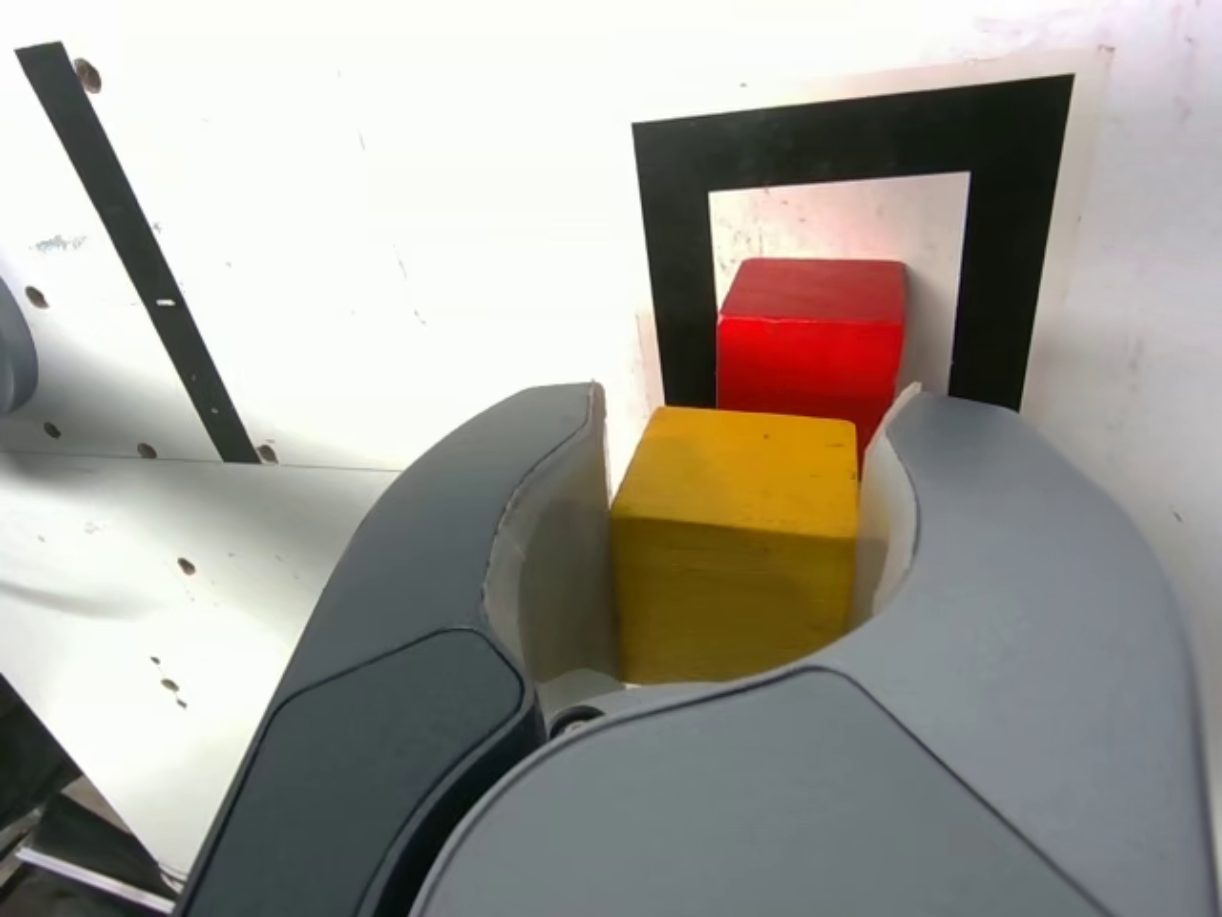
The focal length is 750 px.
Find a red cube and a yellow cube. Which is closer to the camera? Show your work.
Red cube: at (808, 329), depth: about 16.0 cm
Yellow cube: at (753, 530), depth: about 11.6 cm
Comparison: 11.6 < 16.0
Closer to the camera: yellow cube
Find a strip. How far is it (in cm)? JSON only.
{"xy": [44, 62], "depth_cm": 22.5}
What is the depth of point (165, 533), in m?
0.34
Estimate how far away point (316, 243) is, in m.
0.23
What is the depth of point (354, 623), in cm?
7.7
